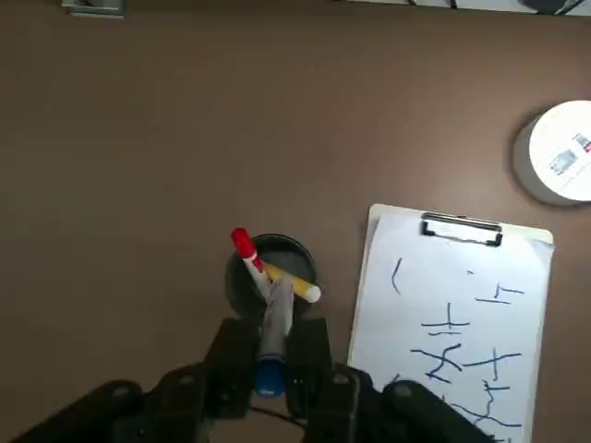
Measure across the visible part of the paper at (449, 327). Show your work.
Actual size: about 21.8 cm
Edge pixels: (357, 312), (540, 343)
Apparent size = sqrt((540 - 357)^2 + (343 - 312)^2) = 186 px
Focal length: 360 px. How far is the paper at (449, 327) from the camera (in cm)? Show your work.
Depth = focal length * actual size / apparent size = 360 * 21.8 / 186 = 42.2 cm
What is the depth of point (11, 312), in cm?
44.9
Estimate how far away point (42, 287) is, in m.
0.450
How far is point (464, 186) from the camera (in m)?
0.438
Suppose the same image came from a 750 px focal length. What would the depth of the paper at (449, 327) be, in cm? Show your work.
Depth = focal length * actual size / apparent size = 750 * 21.8 / 186 = 87.9 cm
